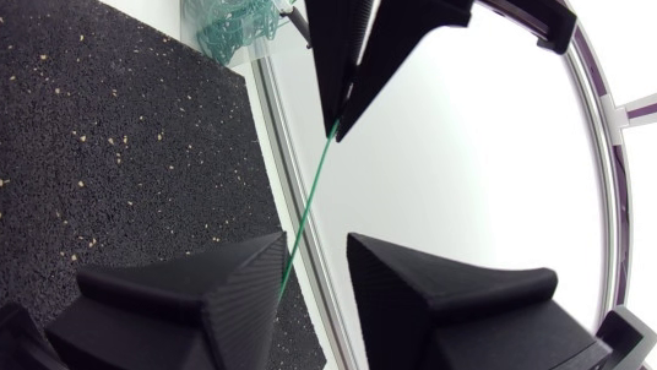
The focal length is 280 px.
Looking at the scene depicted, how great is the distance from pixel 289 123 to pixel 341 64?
0.54 metres

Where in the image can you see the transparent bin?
(228, 1)

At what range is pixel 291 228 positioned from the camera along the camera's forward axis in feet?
1.89

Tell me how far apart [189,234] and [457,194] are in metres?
0.51

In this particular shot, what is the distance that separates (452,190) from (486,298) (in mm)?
567

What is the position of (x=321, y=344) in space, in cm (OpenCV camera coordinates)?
(-1.2, 34.7, 53.2)

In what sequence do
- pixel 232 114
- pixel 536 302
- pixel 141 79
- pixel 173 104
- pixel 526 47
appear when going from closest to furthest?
1. pixel 536 302
2. pixel 141 79
3. pixel 173 104
4. pixel 232 114
5. pixel 526 47

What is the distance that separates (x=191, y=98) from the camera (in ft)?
1.09

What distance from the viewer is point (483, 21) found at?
50.5 cm

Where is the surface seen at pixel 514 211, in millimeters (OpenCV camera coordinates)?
(413, 66, 520)

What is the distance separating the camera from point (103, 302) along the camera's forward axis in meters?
0.04

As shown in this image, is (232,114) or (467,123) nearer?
(232,114)

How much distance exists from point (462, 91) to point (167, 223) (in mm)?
592

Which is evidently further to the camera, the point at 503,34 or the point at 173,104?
the point at 503,34

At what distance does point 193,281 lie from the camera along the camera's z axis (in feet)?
0.15

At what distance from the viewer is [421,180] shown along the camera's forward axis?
1.866ft

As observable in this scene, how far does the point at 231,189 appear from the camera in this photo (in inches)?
14.87

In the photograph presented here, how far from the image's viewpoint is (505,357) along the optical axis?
0.101 feet
